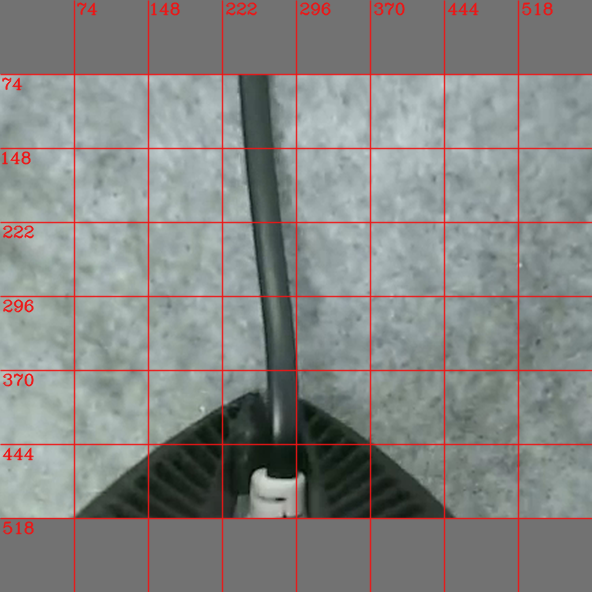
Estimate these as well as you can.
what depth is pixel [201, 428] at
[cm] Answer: 11.2
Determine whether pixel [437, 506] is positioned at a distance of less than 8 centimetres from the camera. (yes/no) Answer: no
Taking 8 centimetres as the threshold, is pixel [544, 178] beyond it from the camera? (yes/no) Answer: yes
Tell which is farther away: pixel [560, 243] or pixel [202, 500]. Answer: pixel [560, 243]
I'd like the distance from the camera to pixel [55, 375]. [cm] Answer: 11.7
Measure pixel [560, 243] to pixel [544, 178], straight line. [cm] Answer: 1.5
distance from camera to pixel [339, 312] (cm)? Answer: 12.7
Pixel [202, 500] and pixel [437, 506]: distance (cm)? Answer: 3.6
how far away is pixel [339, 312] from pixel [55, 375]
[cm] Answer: 5.7
